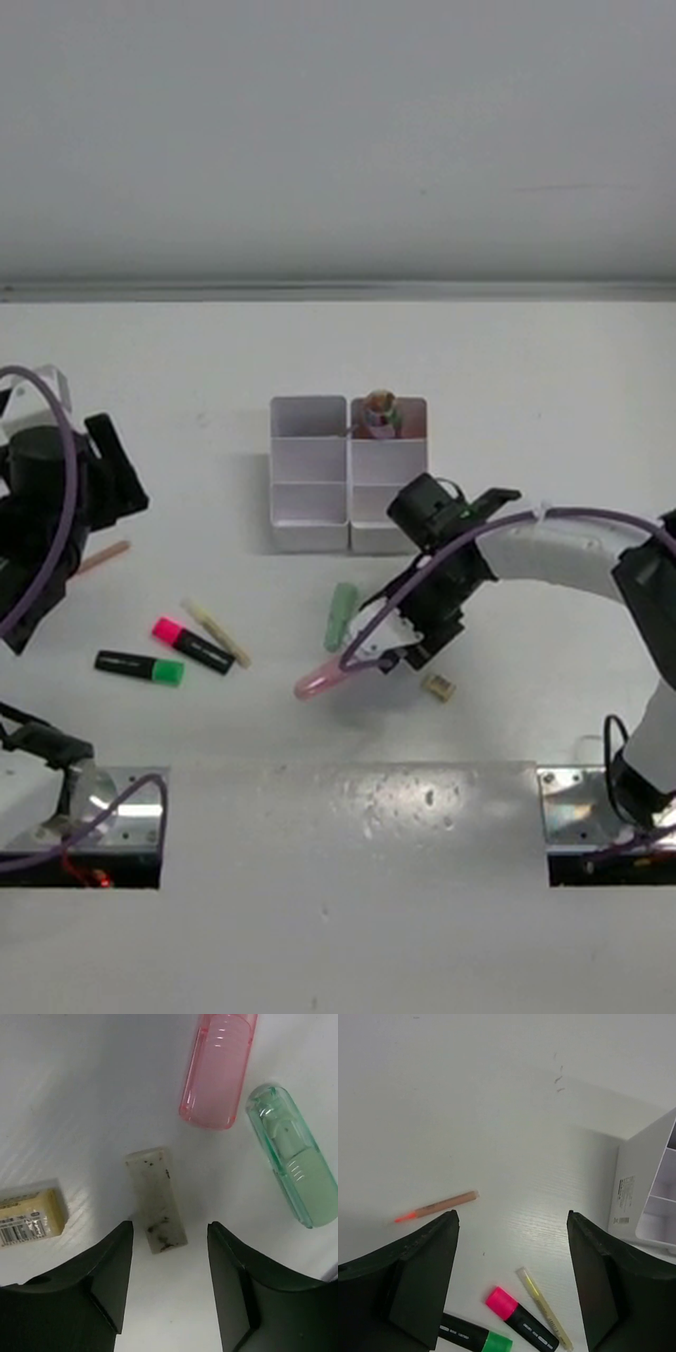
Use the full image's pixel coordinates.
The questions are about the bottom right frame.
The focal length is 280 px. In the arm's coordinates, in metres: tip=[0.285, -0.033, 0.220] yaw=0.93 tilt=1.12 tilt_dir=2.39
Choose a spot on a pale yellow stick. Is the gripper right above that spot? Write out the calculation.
Pale yellow stick: pixel (544, 1307)
Going straight down, the gripper lands at: (484, 1237)
Gap right in the image ≈ 0.077 m
Gap up in the image ≈ -0.088 m
Image right, in the arm's axes = (cos(yaw), sin(yaw)) = (cos(0.93), sin(0.93)) = (0.598, 0.802)
Image up, in the arm's axes = (-sin(yaw), cos(yaw)) = (-0.802, 0.598)
Move = gap right · image right + gap up · image up = 0.077 · (0.598, 0.802) + (-0.088) · (-0.802, 0.598) = (0.117, 0.009) m
Target = tip + move = (0.285, -0.033) + (0.117, 0.009) = (0.402, -0.024) m
Length of the move = √(0.117² + 0.009²) = 0.117 m
Lined up (within 0.02 m)? 0.117 ≥ 0.02, so no
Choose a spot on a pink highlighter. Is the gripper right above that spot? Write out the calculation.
Pink highlighter: pixel (520, 1319)
Going straight down, the gripper lands at: (484, 1237)
Gap right in the image ≈ 0.045 m
Gap up in the image ≈ -0.099 m
Image right, in the arm's axes = (cos(yaw), sin(yaw)) = (cos(0.93), sin(0.93)) = (0.598, 0.802)
Image up, in the arm's axes = (-sin(yaw), cos(yaw)) = (-0.802, 0.598)
Move = gap right · image right + gap up · image up = 0.045 · (0.598, 0.802) + (-0.099) · (-0.802, 0.598) = (0.106, -0.023) m
Target = tip + move = (0.285, -0.033) + (0.106, -0.023) = (0.391, -0.056) m
Length of the move = √(0.106² + (-0.023)²) = 0.108 m
Lined up (within 0.02 m)? 0.108 ≥ 0.02, so no
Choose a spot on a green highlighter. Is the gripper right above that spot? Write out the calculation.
Green highlighter: pixel (472, 1337)
Going straight down, the gripper lands at: (484, 1237)
Gap right in the image ≈ -0.012 m
Gap up in the image ≈ -0.115 m
Image right, in the arm's axes = (cos(yaw), sin(yaw)) = (cos(0.93), sin(0.93)) = (0.598, 0.802)
Image up, in the arm's axes = (-sin(yaw), cos(yaw)) = (-0.802, 0.598)
Move = gap right · image right + gap up · image up = -0.012 · (0.598, 0.802) + (-0.115) · (-0.802, 0.598) = (0.085, -0.078) m
Target = tip + move = (0.285, -0.033) + (0.085, -0.078) = (0.370, -0.111) m
Length of the move = √(0.085² + (-0.078)²) = 0.115 m
Lined up (within 0.02 m)? 0.115 ≥ 0.02, so no
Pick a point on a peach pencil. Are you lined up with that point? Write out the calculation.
Peach pencil: pixel (437, 1207)
Going straight down, the gripper lands at: (484, 1237)
Gap right in the image ≈ -0.059 m
Gap up in the image ≈ 0.036 m
Image right, in the arm's axes = (cos(yaw), sin(yaw)) = (cos(0.93), sin(0.93)) = (0.598, 0.802)
Image up, in the arm's axes = (-sin(yaw), cos(yaw)) = (-0.802, 0.598)
Move = gap right · image right + gap up · image up = -0.059 · (0.598, 0.802) + 0.036 · (-0.802, 0.598) = (-0.064, -0.026) m
Target = tip + move = (0.285, -0.033) + (-0.064, -0.026) = (0.221, -0.059) m
Length of the move = √((-0.064)² + (-0.026)²) = 0.069 m
Lined up (within 0.02 m)? 0.069 ≥ 0.02, so no
